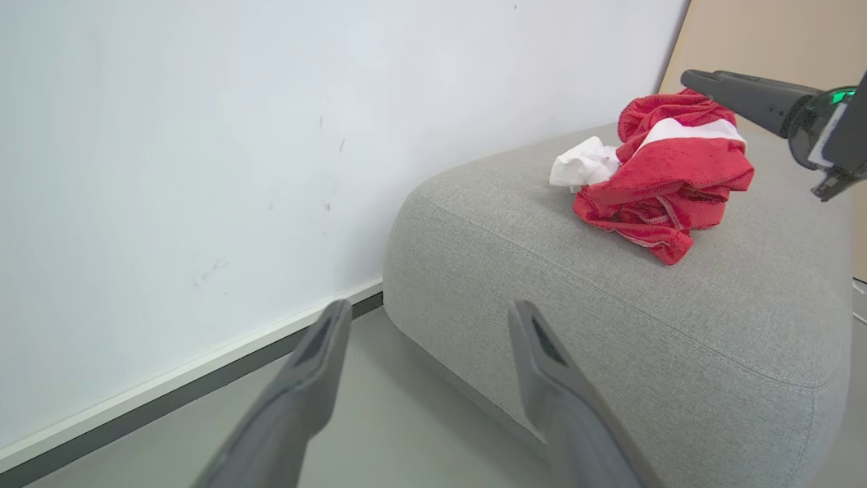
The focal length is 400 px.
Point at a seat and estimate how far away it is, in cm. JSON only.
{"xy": [637, 330], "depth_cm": 39.4}
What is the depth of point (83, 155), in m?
0.387
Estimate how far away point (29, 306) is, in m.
0.415
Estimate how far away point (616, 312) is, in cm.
40.5
